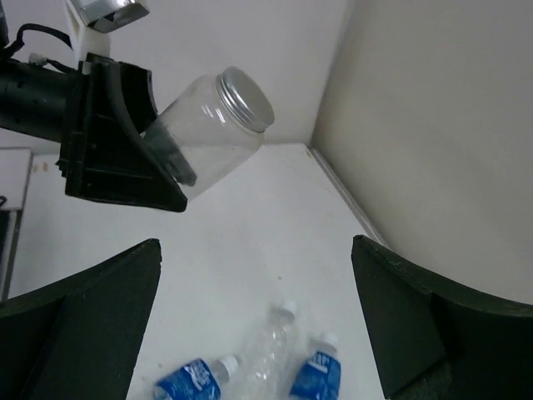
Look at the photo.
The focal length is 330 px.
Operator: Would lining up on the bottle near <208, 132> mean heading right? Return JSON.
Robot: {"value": false}
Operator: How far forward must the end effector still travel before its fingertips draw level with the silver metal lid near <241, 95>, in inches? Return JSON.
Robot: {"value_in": 5.4}
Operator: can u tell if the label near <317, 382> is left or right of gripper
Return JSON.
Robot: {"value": "right"}
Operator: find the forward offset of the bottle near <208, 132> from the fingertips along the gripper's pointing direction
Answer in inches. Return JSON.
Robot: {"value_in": 4.8}
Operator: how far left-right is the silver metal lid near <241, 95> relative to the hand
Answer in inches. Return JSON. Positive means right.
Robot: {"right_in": -0.5}
